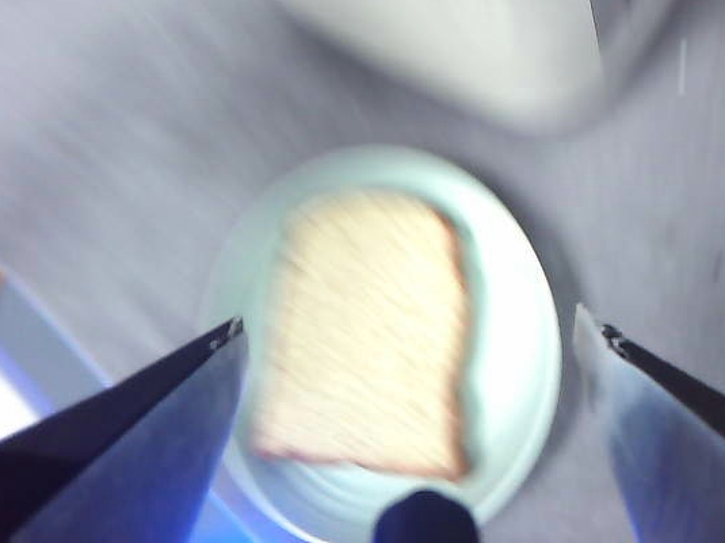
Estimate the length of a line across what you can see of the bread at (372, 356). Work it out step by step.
Physical size: about 14.5 cm
Endpoints: (358, 463), (394, 192)
Apparent size = sqrt((394 - 358)^2 + (463 - 192)^2) = 273 px
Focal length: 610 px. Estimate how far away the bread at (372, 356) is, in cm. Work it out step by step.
Depth = focal length * physical size / apparent size = 610 * 14.5 / 273 = 32.4 cm
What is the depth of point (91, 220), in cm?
45.6
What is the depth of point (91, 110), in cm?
48.4
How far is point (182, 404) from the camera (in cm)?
8.1
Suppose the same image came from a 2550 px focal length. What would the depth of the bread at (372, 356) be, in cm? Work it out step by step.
Depth = focal length * physical size / apparent size = 2550 * 14.5 / 273 = 135.4 cm
